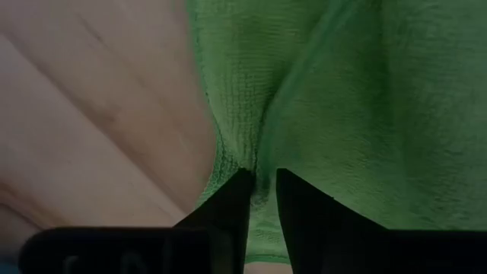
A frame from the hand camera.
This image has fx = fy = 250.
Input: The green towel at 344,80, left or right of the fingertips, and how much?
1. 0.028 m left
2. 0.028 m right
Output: 2
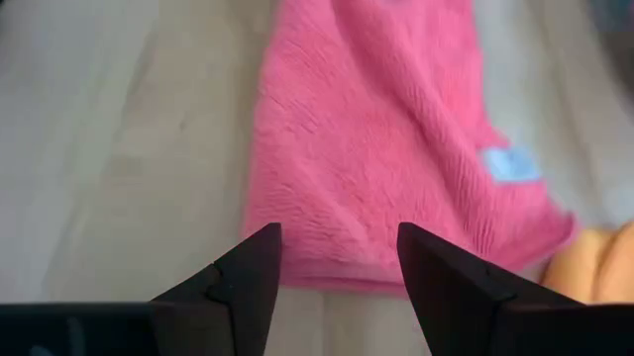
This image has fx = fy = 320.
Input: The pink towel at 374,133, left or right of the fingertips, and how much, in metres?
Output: 0.019 m right.
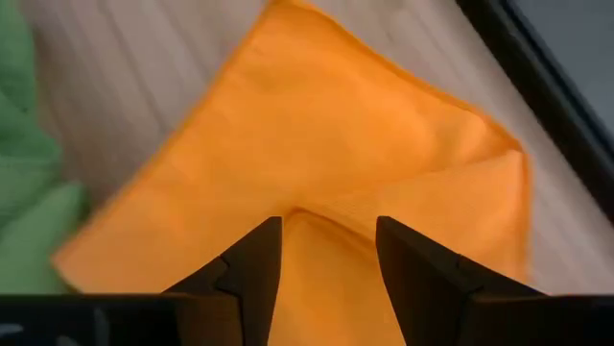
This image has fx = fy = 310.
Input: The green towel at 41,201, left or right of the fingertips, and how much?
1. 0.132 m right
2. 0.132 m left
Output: 2
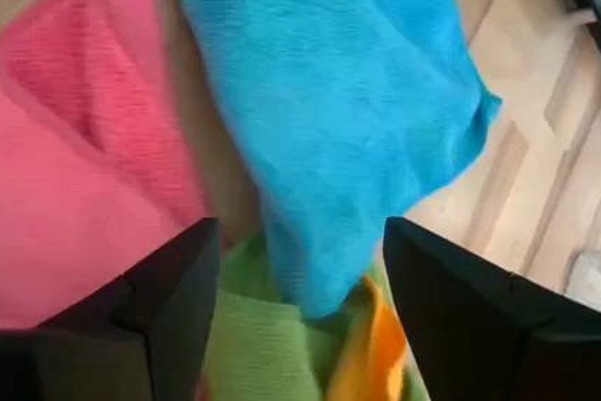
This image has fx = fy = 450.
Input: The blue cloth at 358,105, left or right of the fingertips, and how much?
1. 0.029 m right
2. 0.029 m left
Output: 1
